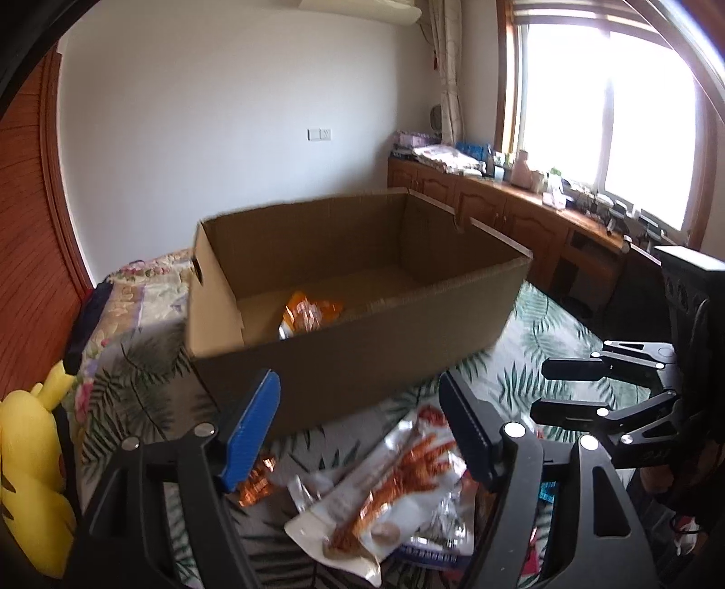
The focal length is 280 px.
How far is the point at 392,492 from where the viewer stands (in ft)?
0.512

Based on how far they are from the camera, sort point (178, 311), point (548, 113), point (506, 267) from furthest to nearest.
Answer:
point (548, 113) > point (178, 311) > point (506, 267)

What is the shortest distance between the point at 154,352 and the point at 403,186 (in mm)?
2061

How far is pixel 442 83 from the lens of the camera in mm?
1512

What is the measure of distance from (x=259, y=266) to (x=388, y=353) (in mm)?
237

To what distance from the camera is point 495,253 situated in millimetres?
287

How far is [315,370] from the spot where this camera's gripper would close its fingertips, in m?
0.052

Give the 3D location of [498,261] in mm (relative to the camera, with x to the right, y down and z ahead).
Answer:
(155, -45, 284)

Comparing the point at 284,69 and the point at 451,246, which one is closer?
the point at 451,246

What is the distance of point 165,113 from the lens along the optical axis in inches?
44.27

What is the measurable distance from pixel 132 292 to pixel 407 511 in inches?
41.71

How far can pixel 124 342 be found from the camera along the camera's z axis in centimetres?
27.9

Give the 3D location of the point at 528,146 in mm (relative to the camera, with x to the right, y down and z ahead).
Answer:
(1146, -1057, 1436)

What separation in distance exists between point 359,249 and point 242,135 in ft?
5.493

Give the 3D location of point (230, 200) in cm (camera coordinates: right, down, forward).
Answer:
(-91.0, -70.5, 171.4)

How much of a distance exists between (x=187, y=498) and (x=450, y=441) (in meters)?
0.195

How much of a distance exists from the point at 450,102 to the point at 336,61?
0.867m

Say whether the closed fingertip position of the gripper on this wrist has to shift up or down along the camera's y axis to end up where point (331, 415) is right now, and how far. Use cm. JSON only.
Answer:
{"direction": "down", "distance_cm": 6.2}

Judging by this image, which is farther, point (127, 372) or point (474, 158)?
point (474, 158)

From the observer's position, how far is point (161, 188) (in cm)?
139.7

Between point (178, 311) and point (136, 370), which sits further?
point (178, 311)

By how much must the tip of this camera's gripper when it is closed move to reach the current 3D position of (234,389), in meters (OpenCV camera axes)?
(-0.076, 0.019, 0.020)

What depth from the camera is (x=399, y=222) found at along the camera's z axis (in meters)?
0.423

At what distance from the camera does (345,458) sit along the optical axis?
20.3cm

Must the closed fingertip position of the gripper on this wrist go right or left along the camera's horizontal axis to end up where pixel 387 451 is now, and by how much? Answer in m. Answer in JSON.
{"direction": "right", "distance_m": 0.021}

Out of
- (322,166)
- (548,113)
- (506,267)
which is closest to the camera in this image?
(506,267)

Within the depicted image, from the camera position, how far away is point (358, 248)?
1.365ft
